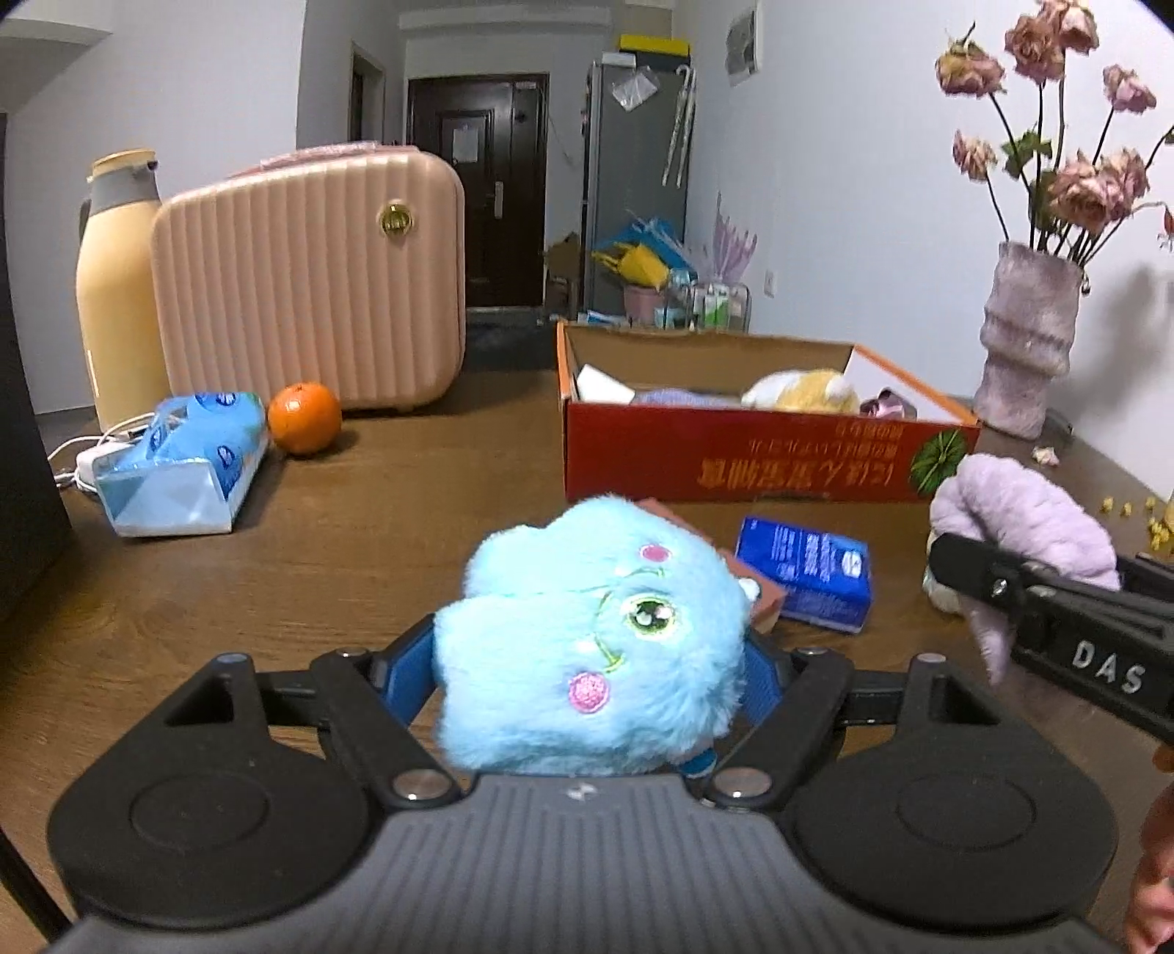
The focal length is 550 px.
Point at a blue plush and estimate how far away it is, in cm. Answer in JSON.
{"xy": [588, 650], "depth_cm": 11.4}
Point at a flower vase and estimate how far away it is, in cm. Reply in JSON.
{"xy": [1029, 329], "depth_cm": 47.5}
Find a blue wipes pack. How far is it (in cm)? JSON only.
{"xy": [185, 478], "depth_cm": 28.2}
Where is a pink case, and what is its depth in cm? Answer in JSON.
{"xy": [323, 263], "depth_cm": 39.6}
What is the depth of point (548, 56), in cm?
351.5
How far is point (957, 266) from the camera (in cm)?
86.2
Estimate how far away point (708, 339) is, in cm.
53.4
